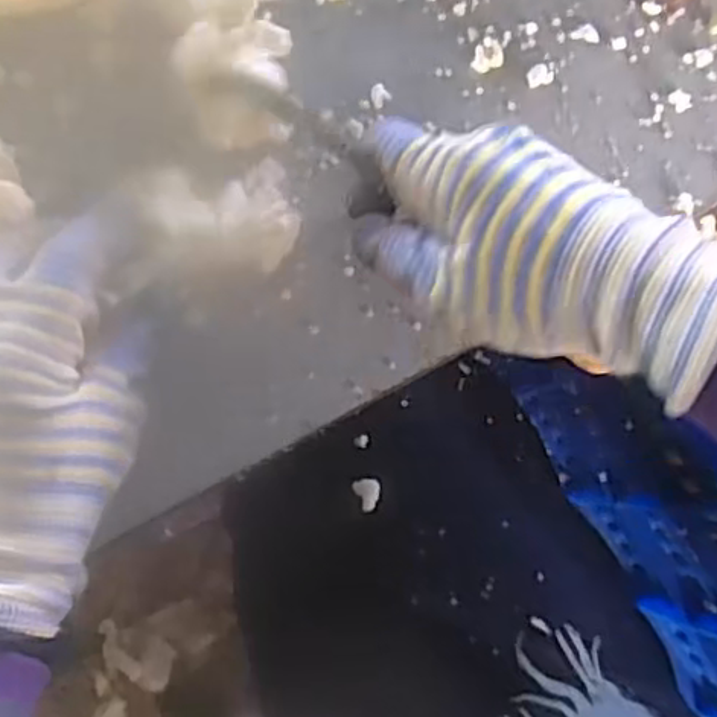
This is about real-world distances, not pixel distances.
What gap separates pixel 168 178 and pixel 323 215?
0.063 meters

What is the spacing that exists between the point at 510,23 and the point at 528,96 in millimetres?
33

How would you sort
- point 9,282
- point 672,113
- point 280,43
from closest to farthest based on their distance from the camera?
point 9,282 → point 280,43 → point 672,113

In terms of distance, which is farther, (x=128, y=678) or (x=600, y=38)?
(x=128, y=678)

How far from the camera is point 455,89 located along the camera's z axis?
37.9 centimetres

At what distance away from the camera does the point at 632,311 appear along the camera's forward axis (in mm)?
285

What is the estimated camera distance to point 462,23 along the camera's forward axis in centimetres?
38.4

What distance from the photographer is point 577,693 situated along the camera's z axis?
0.960ft

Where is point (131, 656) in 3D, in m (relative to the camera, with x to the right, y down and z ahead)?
(-0.141, 0.184, 0.570)

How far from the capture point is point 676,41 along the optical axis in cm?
39.1

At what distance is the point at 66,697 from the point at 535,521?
345mm

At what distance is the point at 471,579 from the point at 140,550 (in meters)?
0.305

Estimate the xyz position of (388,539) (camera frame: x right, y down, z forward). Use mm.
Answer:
(11, 71, 368)

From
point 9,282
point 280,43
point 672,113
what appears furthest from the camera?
point 672,113

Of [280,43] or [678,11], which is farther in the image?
[678,11]

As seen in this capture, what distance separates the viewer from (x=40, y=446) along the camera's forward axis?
10.72 inches

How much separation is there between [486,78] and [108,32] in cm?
15.7

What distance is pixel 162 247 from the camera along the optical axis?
0.317 metres

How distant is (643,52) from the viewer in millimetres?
390

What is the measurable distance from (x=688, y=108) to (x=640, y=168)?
0.033 meters

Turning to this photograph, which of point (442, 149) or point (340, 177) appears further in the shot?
point (340, 177)

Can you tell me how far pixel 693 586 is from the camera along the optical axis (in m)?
0.570

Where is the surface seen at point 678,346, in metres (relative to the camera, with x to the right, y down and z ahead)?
(0.093, -0.004, 0.280)
